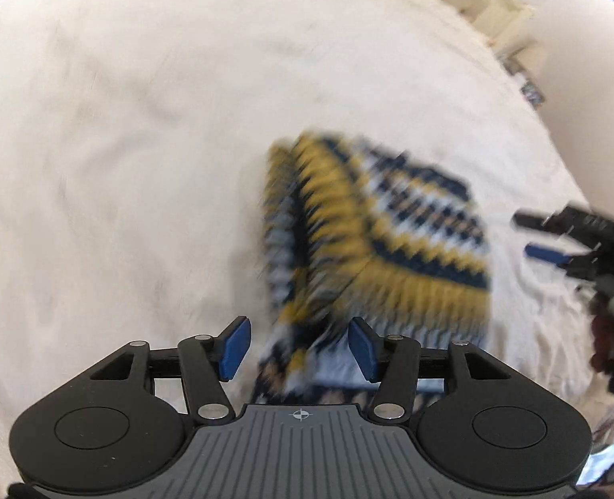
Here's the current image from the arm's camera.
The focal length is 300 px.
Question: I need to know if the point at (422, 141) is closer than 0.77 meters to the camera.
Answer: Yes.

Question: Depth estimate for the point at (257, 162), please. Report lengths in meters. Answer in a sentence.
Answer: The point at (257, 162) has a depth from the camera of 0.228 meters.

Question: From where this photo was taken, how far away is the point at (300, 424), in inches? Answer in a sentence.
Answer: Seen from the camera, the point at (300, 424) lies at a depth of 2.3 inches.

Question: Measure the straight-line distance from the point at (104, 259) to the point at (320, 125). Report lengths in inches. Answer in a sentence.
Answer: The vector from the point at (104, 259) to the point at (320, 125) has a length of 8.8 inches.

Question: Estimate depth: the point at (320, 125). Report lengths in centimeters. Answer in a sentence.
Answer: The distance from the camera to the point at (320, 125) is 27.3 centimeters.

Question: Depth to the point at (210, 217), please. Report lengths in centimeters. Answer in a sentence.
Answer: The distance between the lens and the point at (210, 217) is 19.6 centimeters.

